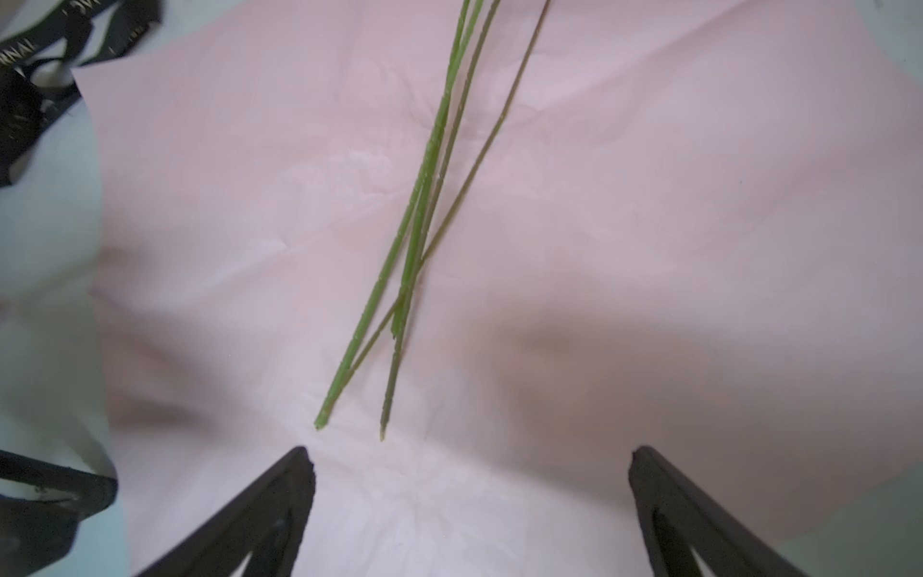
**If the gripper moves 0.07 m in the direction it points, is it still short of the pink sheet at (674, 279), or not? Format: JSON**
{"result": true}

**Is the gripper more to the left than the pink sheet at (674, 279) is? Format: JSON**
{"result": true}

